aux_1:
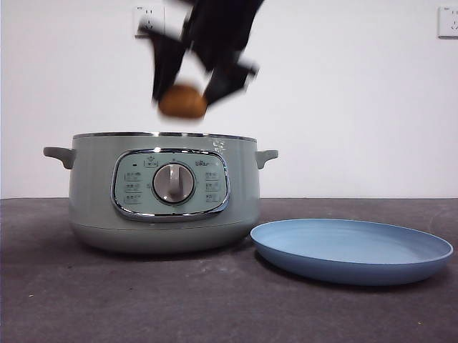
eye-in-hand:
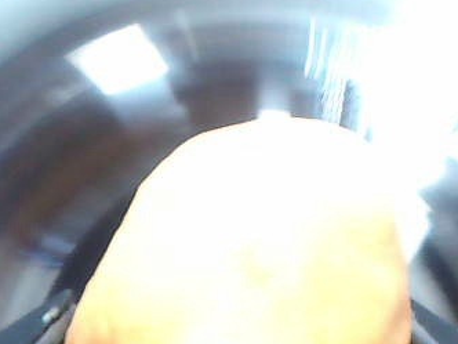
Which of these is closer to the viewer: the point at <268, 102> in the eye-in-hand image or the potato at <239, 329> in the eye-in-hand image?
potato at <239, 329> in the eye-in-hand image
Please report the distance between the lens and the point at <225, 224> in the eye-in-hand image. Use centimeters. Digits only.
10.3
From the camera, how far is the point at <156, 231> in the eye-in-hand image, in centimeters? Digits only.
10.7
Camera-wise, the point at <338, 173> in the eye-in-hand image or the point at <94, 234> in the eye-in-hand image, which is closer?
point at <338, 173> in the eye-in-hand image
